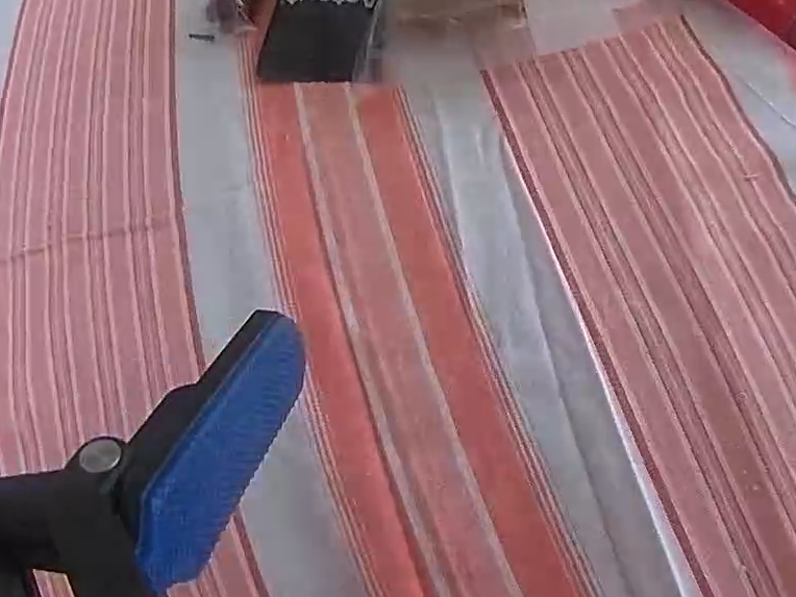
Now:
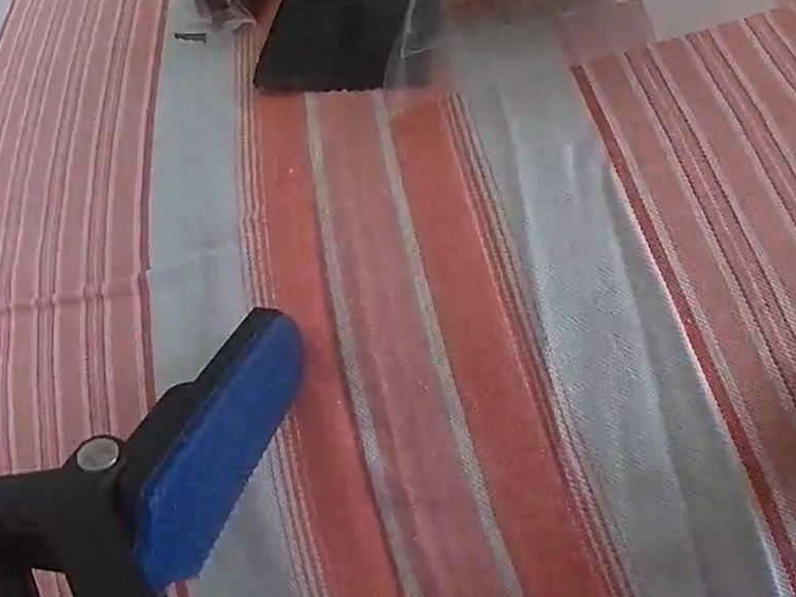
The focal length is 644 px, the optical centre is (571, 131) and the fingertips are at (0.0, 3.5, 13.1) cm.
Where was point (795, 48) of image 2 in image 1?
[638, 62]
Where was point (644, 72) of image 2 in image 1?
[530, 77]
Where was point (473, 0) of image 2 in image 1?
[414, 22]
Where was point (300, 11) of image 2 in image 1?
[289, 25]
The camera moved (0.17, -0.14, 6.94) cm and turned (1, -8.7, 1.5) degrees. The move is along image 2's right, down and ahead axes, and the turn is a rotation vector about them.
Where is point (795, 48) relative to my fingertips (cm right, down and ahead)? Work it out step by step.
Match in image 1: (638, 62)
Lens distortion: too large to triangulate
Depth by eye: about 15.4 cm
Right of the camera: about 5.6 cm
Down from the camera: about -2.1 cm
From the fingertips = (right, down, depth) - fingertips = (5.6, -2.1, 15.4) - (0.0, 3.5, 13.1) = (5.6, -5.6, 2.3) cm
Between the fingers? no
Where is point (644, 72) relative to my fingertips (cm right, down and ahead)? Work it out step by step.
Match in image 1: (530, 77)
Lens distortion: too large to triangulate
Depth by eye: about 15.0 cm
Right of the camera = (x - centre x) * depth / focal length = (644 - 571) * 15.0 / 644 = 1.7 cm
Down from the camera = (y - centre y) * depth / focal length = (72 - 131) * 15.0 / 644 = -1.4 cm
From the fingertips = (right, down, depth) - fingertips = (1.7, -1.4, 15.0) - (0.0, 3.5, 13.1) = (1.7, -4.9, 1.9) cm
Between the fingers? no
